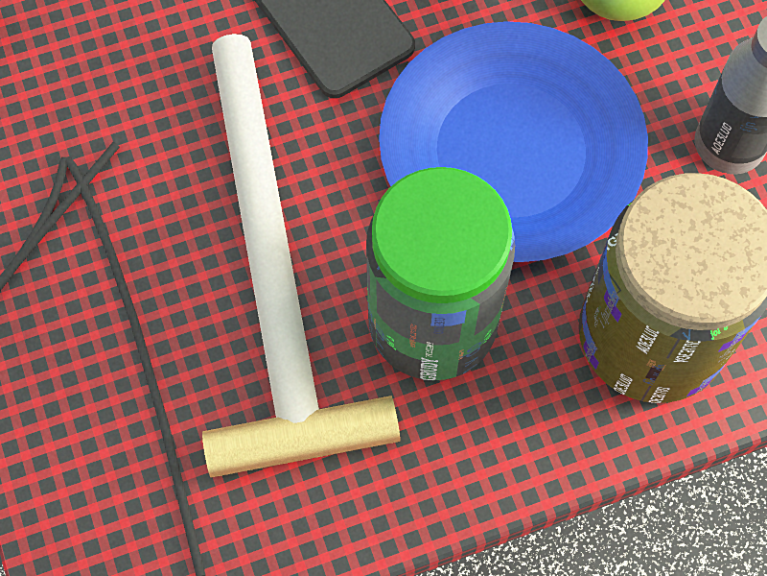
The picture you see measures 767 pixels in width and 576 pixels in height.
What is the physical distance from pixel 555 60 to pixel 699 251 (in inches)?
8.93

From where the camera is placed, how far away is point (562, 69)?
882 mm

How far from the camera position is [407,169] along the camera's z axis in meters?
0.854

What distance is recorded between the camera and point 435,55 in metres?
0.879

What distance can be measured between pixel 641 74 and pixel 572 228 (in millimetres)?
126

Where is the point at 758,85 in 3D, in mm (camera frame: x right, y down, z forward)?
(211, -114, 779)

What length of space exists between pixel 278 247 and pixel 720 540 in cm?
93.8

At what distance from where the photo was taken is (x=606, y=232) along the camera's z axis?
33.63 inches

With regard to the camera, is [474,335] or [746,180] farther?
[746,180]

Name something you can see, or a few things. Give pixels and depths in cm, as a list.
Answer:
- plate (522, 129): 87.6 cm

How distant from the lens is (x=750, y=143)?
0.829 meters

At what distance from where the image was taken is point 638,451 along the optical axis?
0.804 meters

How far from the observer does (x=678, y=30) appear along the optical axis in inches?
35.69

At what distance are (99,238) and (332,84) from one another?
0.176 m

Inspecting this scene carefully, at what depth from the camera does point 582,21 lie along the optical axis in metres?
0.909

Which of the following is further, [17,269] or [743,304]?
[17,269]

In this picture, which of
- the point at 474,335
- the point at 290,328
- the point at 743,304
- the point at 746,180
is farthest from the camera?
the point at 746,180

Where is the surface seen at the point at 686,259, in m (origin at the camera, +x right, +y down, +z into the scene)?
(0.154, -0.014, 0.700)
